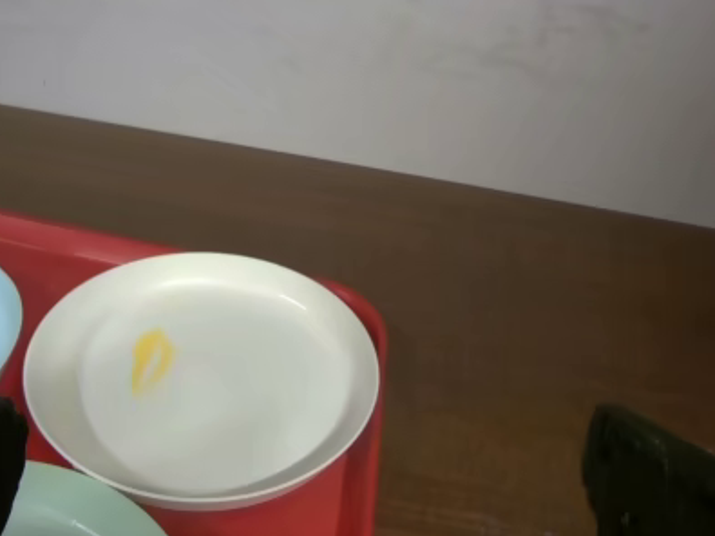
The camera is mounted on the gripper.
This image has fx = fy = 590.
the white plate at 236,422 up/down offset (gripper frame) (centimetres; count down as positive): 15
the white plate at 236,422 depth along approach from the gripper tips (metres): 0.16
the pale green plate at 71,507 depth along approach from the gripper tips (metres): 0.10
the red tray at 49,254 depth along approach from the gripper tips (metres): 0.29
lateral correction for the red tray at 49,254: left
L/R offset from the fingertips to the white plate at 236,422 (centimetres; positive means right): -3
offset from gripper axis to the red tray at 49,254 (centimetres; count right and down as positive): [-18, 13]
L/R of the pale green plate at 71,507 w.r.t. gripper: left
